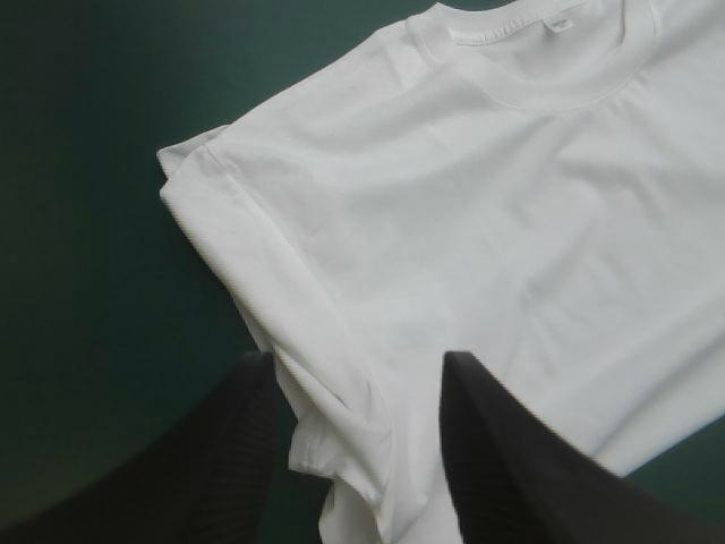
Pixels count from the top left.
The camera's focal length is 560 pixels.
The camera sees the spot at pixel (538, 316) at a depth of 0.33m.
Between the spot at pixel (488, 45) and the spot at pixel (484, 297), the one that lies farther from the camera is the spot at pixel (488, 45).
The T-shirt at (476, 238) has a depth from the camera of 0.34m.
